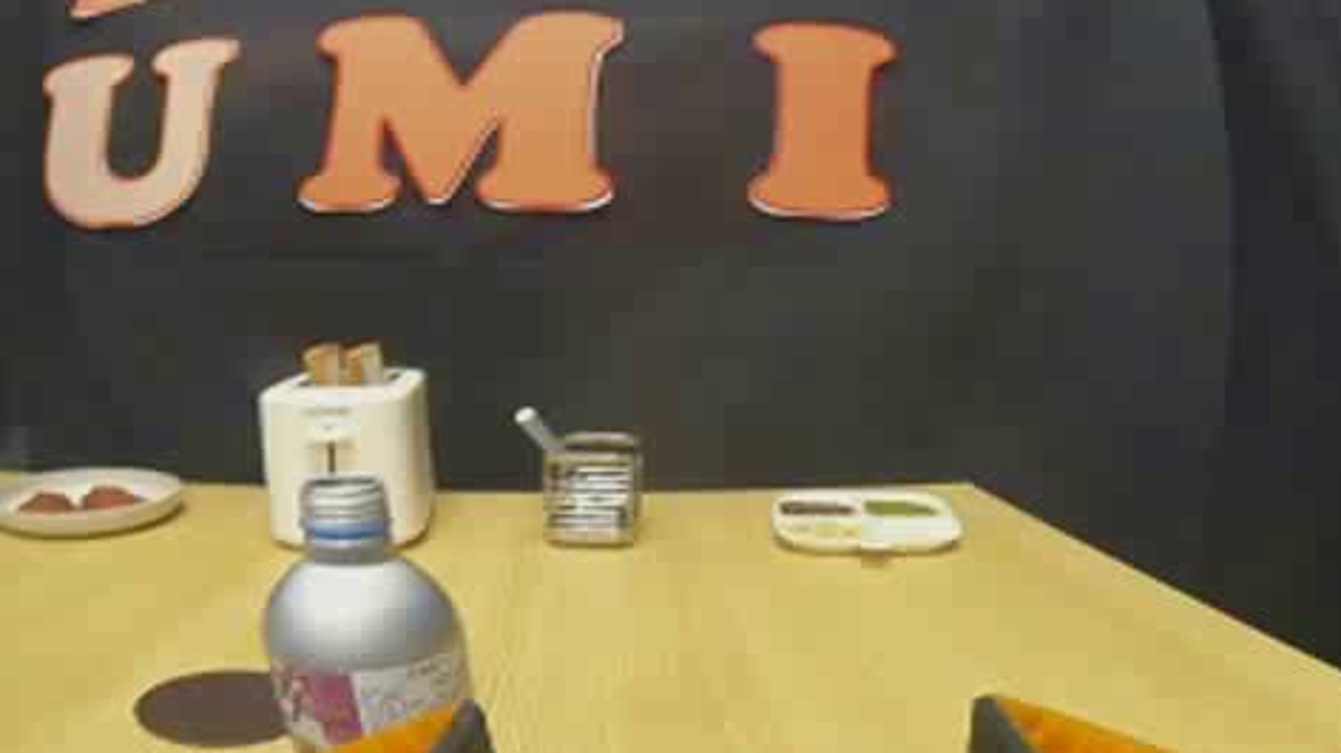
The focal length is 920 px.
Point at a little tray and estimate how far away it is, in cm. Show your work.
Position in the image: (865, 521)
Edge pixels: (771, 522), (961, 522)
Size in the image = 961 - 771 = 190 px
Real size ≈ 16.7 cm
Distance from the camera = focal length × real size / size in the image = 920 × 16.7 / 190 = 80.9 cm
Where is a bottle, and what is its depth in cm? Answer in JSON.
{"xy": [362, 629], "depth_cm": 26.1}
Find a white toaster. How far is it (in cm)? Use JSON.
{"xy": [348, 450], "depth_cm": 71.2}
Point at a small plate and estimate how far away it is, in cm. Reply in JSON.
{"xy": [83, 498], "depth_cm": 78.6}
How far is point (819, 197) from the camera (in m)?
0.95
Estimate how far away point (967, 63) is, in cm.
93.3
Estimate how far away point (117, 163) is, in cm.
93.2
